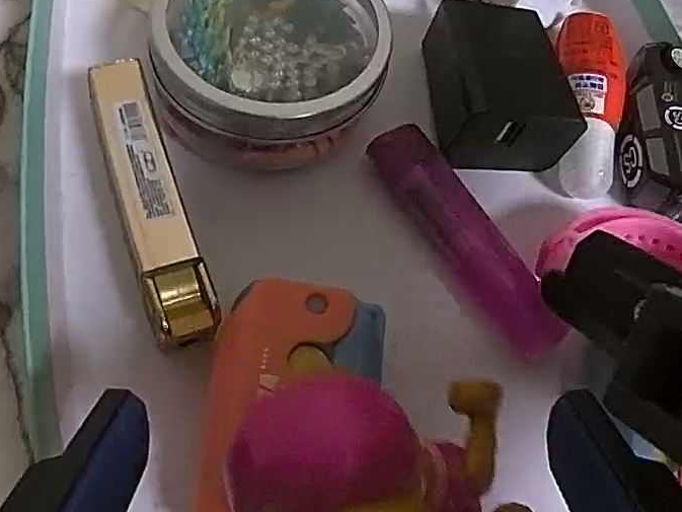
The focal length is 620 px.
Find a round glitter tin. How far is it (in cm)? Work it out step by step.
Pixel: (271, 40)
Edges: (149, 47), (388, 59)
Span in pixels = sqrt((388 - 149)^2 + (59 - 47)^2) = 239 px
Physical span: about 6.5 cm
Depth = focal length * physical span / span in pixels = 620 * 6.5 / 239 = 16.9 cm
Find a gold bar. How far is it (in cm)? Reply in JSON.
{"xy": [174, 282], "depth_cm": 14.6}
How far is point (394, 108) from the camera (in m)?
0.202
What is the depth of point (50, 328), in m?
0.137
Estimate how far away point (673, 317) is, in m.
0.074
